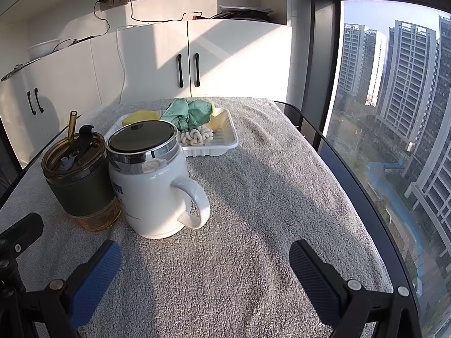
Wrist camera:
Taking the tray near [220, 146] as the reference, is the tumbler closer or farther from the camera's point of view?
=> closer
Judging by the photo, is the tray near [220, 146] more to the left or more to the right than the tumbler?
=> right
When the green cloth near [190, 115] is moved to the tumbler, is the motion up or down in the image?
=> down
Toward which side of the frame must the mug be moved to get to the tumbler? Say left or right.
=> left
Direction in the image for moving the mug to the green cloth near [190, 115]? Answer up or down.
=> up
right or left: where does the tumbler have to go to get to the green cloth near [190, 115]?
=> right
